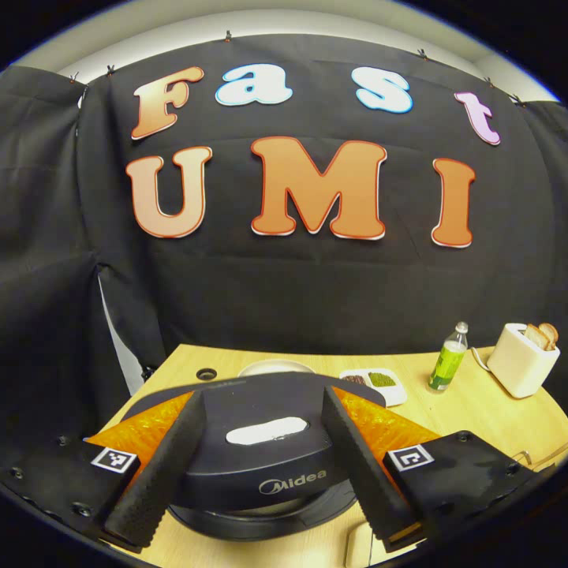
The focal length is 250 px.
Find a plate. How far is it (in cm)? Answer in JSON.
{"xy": [274, 365], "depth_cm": 64.6}
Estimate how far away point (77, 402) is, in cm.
68.9
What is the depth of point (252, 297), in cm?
76.1
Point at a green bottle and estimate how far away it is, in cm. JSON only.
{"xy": [453, 349], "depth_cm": 43.3}
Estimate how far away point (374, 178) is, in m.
0.575
